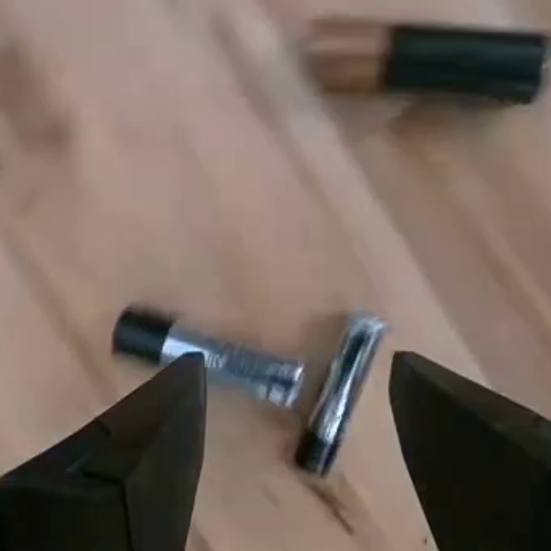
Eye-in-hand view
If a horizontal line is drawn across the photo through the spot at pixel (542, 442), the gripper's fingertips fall above it.
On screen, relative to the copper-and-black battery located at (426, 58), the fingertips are lower.
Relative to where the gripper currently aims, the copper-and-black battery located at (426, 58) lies 3 centimeters to the right and 6 centimeters up.
